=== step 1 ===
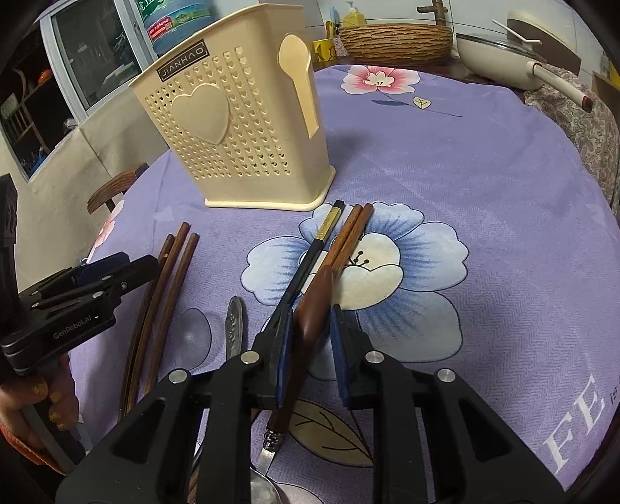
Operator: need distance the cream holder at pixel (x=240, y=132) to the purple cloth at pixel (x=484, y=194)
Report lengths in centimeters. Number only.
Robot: 19.3
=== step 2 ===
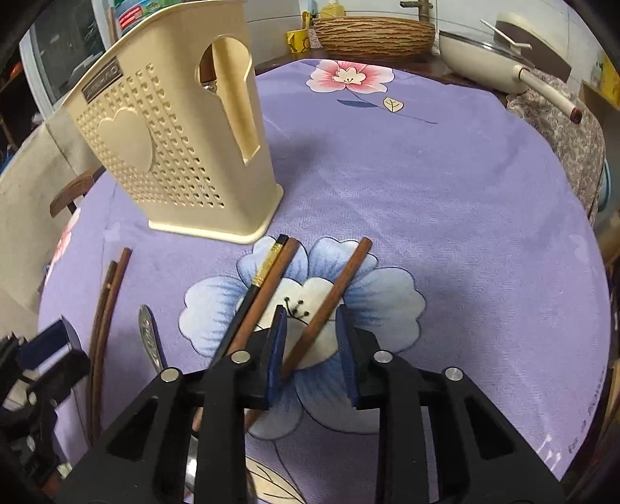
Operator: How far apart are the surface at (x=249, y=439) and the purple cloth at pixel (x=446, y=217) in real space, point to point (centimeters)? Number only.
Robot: 18.9
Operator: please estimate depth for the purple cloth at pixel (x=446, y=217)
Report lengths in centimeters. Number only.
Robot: 15.2
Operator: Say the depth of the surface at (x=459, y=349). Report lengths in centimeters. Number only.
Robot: 10.0
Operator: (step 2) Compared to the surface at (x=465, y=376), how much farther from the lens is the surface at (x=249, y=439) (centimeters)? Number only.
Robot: 3.0
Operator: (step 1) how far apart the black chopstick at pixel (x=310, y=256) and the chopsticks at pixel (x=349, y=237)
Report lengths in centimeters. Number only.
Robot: 2.9
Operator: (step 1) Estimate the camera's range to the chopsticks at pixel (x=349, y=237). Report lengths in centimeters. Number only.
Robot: 15.8
